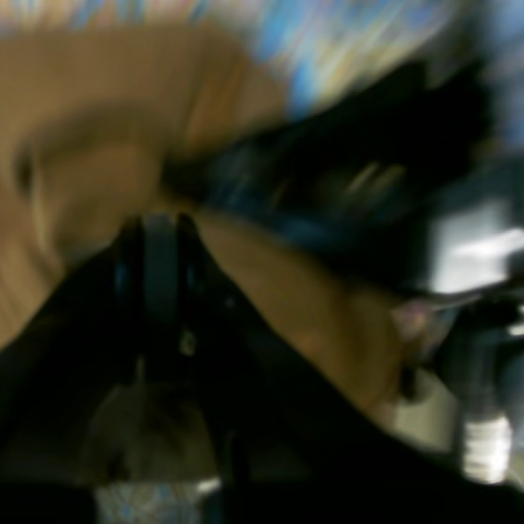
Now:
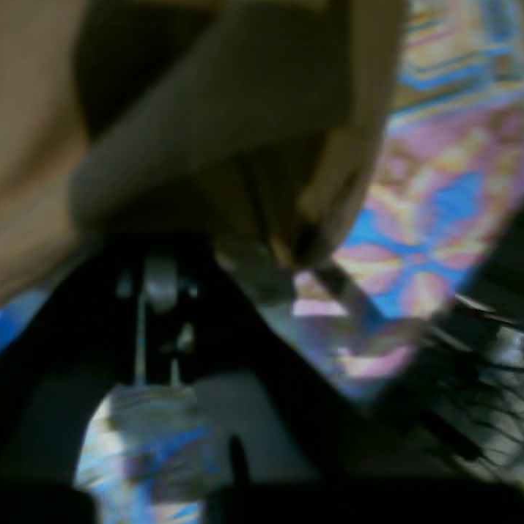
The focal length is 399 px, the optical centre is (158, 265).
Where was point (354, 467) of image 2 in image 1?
on the gripper
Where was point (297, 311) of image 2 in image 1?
hidden
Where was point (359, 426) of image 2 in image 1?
on the gripper
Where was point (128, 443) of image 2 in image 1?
out of view
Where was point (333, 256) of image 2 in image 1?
hidden
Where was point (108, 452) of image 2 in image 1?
out of view
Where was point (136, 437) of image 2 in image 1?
out of view
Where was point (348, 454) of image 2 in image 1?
on the gripper
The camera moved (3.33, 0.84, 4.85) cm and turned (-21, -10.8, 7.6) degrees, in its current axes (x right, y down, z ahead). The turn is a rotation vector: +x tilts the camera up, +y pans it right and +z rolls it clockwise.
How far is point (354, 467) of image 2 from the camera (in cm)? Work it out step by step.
Match in image 1: it moves with the camera, so can't triangulate
Estimated depth ≈ 5.0 cm
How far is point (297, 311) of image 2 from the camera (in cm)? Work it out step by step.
Match in image 1: hidden, so can't triangulate
Estimated depth ≈ 14.5 cm
